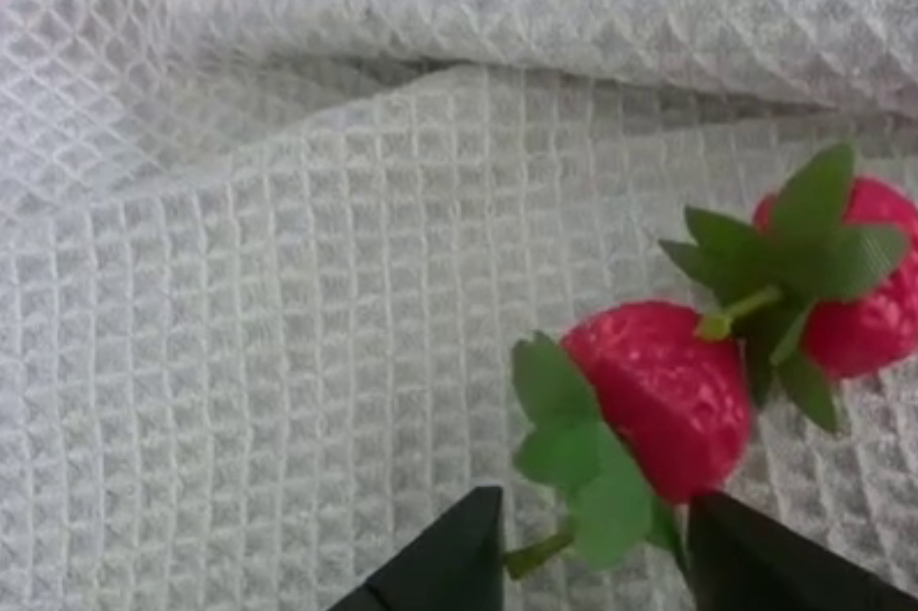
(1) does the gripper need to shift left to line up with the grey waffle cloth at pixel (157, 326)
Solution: yes
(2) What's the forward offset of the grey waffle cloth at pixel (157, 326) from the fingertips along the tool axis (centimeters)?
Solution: 4.2 cm
